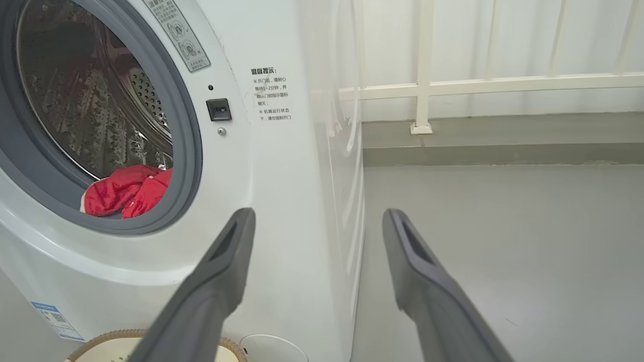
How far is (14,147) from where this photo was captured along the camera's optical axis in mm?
428

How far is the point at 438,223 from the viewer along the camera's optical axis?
35.51 inches

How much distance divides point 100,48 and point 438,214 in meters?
0.949

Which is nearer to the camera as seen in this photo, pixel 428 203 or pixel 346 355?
pixel 346 355

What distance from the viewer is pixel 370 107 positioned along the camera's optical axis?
136.7 cm

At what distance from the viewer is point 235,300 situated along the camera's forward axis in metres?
0.084

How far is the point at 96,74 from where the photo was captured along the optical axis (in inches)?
27.38

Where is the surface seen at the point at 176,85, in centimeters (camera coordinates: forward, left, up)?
(31.8, 14.7, 9.6)

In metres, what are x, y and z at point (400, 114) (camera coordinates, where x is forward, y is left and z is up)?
(1.363, -0.325, 0.278)

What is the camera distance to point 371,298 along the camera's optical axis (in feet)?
2.265

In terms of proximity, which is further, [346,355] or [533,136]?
[533,136]

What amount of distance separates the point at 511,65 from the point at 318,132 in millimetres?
1160

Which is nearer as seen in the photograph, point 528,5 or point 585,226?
point 585,226

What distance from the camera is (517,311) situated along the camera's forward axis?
2.073ft

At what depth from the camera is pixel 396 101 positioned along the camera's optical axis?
133.1cm

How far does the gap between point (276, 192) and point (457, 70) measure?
1.123m

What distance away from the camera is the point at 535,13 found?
1.089 metres

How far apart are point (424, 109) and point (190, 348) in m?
1.293

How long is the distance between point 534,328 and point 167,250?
26.05 inches

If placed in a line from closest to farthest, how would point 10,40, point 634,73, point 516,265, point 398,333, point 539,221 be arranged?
point 10,40, point 398,333, point 516,265, point 539,221, point 634,73

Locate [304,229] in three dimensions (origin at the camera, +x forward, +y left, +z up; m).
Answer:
(0.357, 0.020, -0.055)

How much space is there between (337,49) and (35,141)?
0.479 metres

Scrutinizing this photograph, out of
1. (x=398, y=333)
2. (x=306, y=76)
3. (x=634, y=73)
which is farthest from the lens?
(x=634, y=73)
